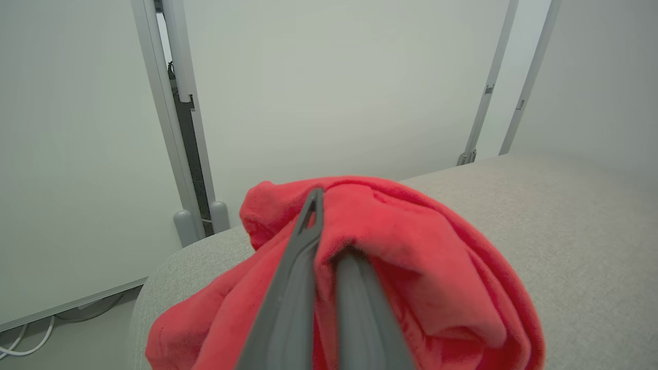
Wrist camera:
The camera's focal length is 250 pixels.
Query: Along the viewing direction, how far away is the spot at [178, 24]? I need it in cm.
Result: About 42.8 centimeters from the camera.
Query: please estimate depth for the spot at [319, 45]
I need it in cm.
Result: Depth: 56.5 centimeters.
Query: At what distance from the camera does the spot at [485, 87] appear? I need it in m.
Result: Somewhere near 0.954 meters.
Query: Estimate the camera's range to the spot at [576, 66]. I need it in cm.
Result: Approximately 72.6 centimeters.
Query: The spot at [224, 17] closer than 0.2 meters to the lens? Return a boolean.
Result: false
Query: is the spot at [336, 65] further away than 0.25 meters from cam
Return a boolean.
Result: true
